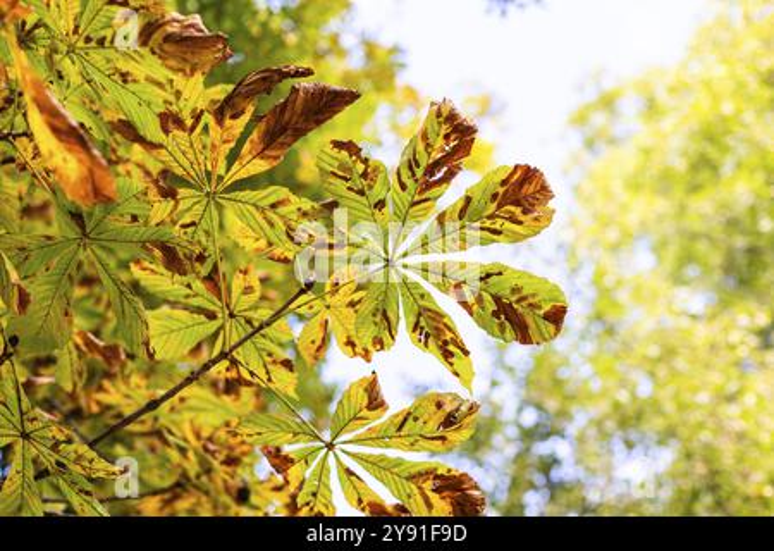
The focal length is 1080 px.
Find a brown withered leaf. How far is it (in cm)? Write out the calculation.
Location: (64, 142)
Opposite edges: (11, 45), (100, 202)
Apparent span = sqrt((100 - 11)**2 + (202 - 45)**2) = 180 px
Physical span ~ 12.5 cm
Depth = focal length * physical span / apparent span = 1080 * 12.5 / 180 = 75.0 cm
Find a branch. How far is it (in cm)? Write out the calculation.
Location: (200, 371)
Opposite edges: (90, 446), (310, 288)
Apparent span = sqrt((310 - 90)**2 + (446 - 288)**2) = 271 px
Physical span ~ 25.8 cm
Depth = focal length * physical span / apparent span = 1080 * 25.8 / 271 = 102.8 cm
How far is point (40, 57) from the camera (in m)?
1.024
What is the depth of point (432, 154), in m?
1.020
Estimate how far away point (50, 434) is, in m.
1.013
